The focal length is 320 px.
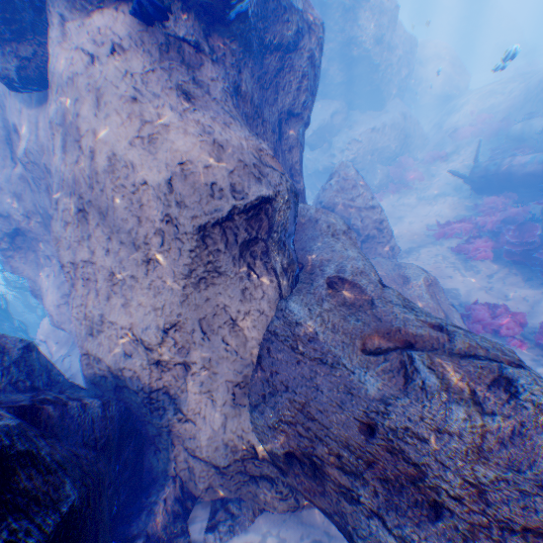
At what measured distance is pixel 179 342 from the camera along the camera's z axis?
15.2ft

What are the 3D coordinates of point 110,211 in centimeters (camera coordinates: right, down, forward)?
(-236, -88, 476)

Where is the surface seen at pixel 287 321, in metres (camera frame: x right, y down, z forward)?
(0.23, 0.72, 4.44)

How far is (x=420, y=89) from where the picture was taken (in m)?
26.0

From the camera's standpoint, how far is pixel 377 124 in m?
18.5

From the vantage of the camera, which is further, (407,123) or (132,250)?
(407,123)

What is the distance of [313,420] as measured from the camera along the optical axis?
3.81 meters

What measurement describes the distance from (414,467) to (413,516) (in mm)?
466

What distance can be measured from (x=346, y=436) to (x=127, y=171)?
4523 mm

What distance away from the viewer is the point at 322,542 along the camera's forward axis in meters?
4.31

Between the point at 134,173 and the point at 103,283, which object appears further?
the point at 103,283

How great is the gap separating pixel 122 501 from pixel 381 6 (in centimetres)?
2314

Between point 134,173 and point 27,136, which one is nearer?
point 134,173

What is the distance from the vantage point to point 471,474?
9.35 ft

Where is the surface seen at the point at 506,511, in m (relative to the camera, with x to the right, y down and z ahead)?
(2.10, 2.14, 2.69)

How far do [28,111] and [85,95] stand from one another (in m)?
4.15

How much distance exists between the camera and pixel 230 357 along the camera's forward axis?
4.57 meters

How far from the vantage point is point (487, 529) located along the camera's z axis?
2.70 meters

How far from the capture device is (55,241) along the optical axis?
17.2 feet

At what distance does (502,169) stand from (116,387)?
50.4 feet

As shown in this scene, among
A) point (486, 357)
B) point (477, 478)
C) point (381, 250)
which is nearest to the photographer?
point (477, 478)

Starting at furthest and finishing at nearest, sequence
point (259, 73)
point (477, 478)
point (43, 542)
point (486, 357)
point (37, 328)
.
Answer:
point (37, 328) → point (259, 73) → point (486, 357) → point (477, 478) → point (43, 542)

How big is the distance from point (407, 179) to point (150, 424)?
1816 centimetres
